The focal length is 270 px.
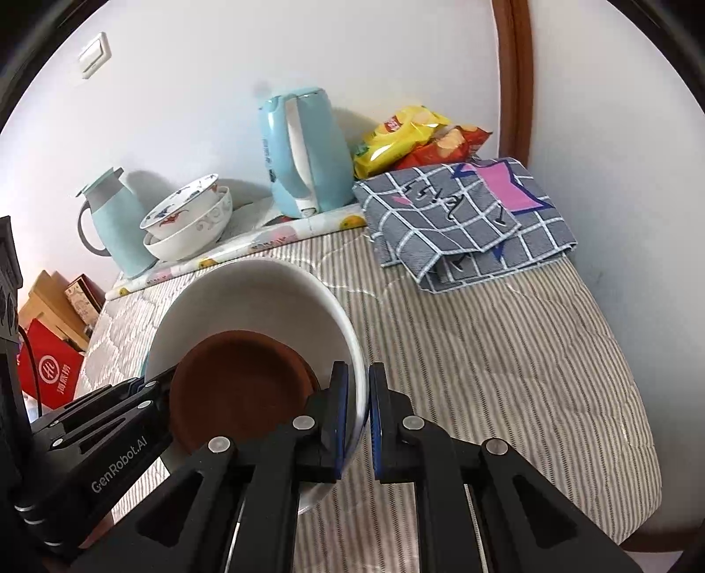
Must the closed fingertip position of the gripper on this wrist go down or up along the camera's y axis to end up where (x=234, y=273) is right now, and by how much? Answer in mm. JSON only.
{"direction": "up", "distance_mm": 51}

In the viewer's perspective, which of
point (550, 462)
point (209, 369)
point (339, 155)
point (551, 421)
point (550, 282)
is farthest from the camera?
point (339, 155)

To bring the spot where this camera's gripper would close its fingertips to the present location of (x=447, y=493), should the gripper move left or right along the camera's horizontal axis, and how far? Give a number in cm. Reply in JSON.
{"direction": "right", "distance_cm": 1.9}

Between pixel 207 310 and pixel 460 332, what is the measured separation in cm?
23.3

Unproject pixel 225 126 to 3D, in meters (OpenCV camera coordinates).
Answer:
(-0.258, -0.337, 0.396)

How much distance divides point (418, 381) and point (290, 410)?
0.154 metres

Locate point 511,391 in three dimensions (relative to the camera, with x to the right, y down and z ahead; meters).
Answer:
(0.145, 0.085, 0.218)

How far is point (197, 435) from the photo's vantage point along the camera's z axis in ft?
0.326

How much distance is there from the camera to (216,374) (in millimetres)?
118

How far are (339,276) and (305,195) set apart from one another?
0.135m

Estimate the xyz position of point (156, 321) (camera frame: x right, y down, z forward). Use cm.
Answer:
(-33.7, 3.4, 35.7)

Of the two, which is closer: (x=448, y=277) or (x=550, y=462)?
(x=550, y=462)

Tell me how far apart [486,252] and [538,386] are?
173 mm

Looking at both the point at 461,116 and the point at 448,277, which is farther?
the point at 461,116

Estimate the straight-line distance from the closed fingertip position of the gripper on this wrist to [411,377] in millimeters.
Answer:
133

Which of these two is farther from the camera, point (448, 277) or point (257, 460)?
point (448, 277)

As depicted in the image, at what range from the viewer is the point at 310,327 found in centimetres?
13.2

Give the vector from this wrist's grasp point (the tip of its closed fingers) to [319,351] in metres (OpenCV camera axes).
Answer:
(-0.021, -0.012, 0.000)

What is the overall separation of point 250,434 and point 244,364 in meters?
0.036

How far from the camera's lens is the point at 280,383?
0.407ft

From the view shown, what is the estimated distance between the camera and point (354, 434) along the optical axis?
0.280 ft

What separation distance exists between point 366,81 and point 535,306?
1.525 feet

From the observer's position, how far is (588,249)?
0.355 metres

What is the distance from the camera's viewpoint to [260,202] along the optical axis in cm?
51.6

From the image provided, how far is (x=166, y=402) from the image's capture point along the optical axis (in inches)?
3.93

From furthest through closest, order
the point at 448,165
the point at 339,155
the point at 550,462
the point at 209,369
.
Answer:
the point at 339,155, the point at 448,165, the point at 550,462, the point at 209,369

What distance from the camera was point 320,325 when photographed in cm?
12.7
